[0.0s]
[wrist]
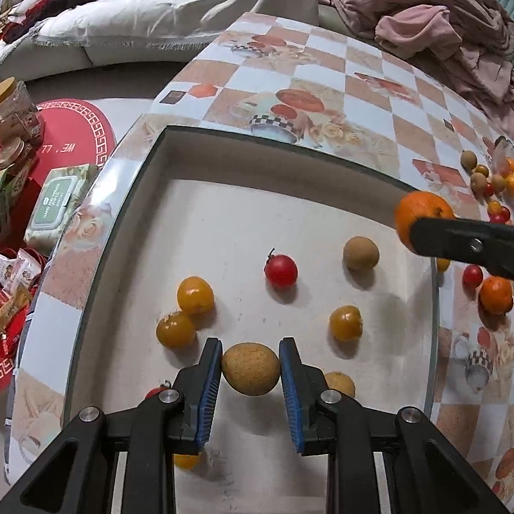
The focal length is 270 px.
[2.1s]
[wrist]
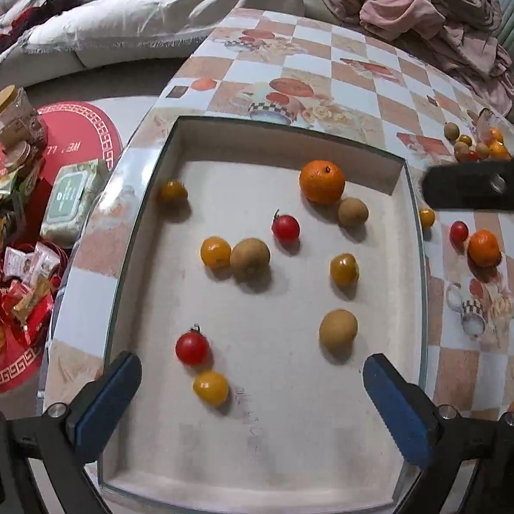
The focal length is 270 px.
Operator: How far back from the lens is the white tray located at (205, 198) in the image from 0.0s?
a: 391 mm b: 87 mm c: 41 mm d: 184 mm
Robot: d
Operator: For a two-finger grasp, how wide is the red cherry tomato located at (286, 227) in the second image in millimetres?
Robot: 20 mm
